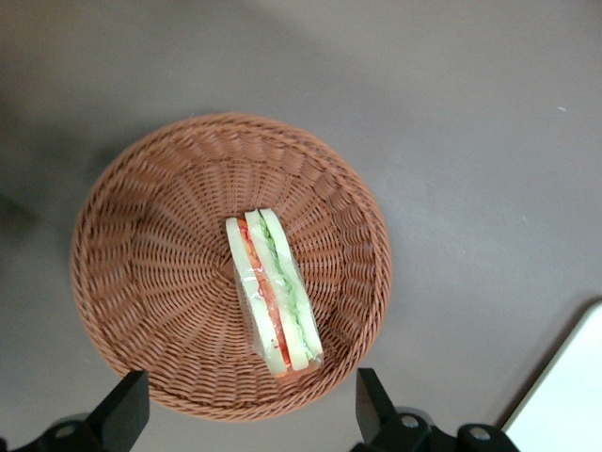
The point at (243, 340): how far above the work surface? 0.016 meters.
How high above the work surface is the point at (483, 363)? 0.000 meters.
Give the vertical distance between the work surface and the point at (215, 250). 0.018 meters.
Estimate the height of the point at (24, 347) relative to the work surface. 0.000 meters.
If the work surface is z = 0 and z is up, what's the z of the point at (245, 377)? 0.027 meters.
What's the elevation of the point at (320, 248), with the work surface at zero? 0.017 meters.
